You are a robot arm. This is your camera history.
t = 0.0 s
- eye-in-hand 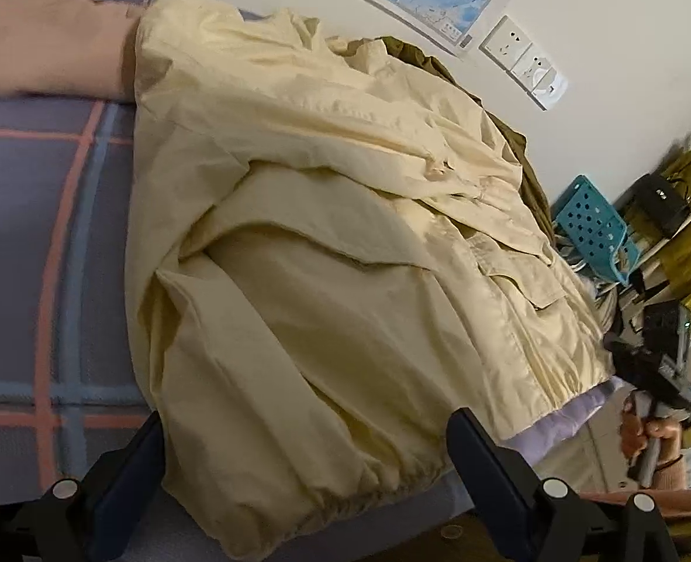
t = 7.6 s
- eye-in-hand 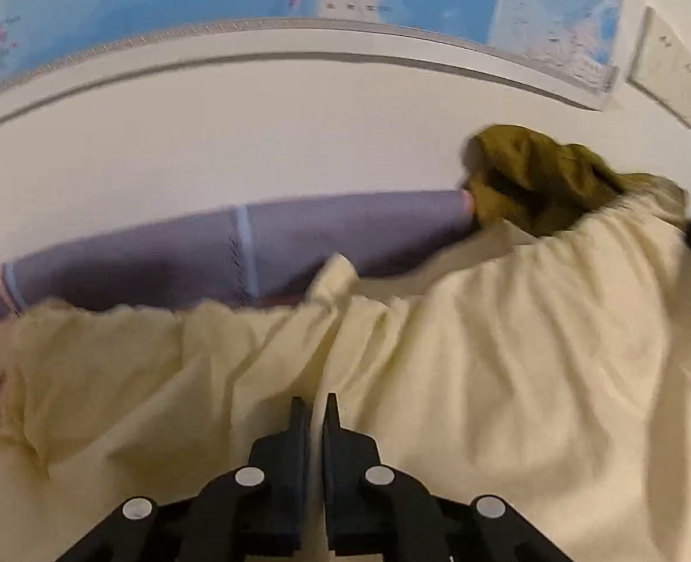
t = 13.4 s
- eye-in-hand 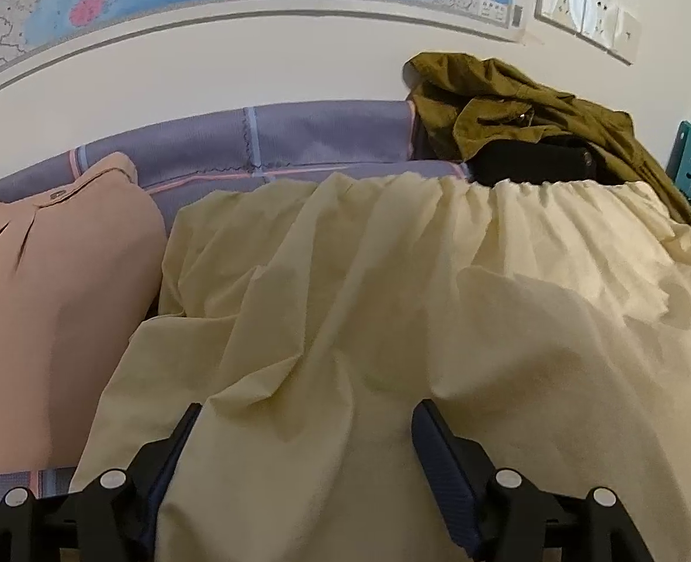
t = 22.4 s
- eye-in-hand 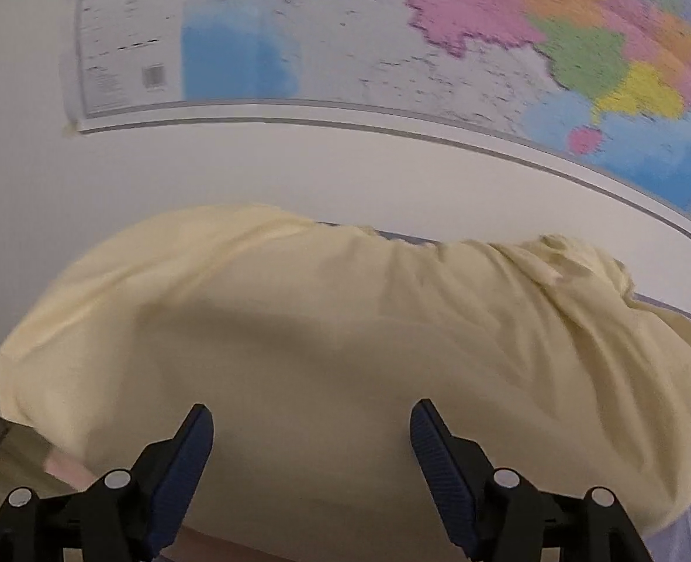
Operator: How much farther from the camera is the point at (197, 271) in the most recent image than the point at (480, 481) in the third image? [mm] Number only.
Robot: 121
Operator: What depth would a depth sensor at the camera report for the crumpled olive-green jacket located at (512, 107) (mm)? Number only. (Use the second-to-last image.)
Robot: 295
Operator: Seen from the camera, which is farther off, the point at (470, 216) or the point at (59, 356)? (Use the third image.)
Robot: point at (470, 216)
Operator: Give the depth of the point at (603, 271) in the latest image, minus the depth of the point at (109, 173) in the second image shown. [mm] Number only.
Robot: 72
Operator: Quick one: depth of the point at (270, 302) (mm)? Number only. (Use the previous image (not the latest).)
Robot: 119
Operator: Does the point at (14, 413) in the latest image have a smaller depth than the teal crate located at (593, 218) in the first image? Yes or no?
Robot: Yes
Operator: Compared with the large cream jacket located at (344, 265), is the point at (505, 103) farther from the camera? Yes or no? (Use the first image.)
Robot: Yes
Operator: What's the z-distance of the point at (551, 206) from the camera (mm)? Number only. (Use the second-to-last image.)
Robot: 196
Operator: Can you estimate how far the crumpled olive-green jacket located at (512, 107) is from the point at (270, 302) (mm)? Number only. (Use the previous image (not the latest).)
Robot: 314
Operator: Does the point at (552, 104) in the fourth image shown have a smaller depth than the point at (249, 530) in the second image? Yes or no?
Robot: No
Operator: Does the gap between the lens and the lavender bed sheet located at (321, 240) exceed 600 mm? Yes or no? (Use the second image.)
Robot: No
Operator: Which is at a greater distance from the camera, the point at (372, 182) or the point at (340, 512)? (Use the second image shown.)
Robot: point at (372, 182)
